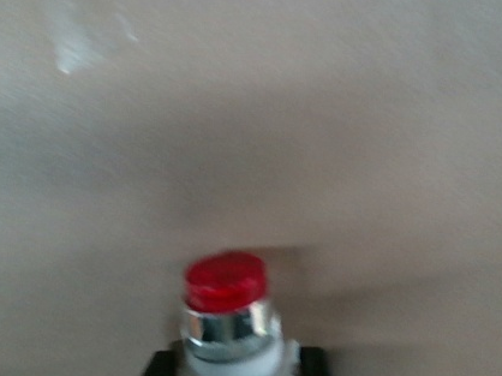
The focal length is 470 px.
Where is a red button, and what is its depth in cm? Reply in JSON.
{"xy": [227, 281], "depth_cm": 12.7}
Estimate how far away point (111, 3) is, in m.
0.126
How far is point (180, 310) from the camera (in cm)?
15.2
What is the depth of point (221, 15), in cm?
12.6
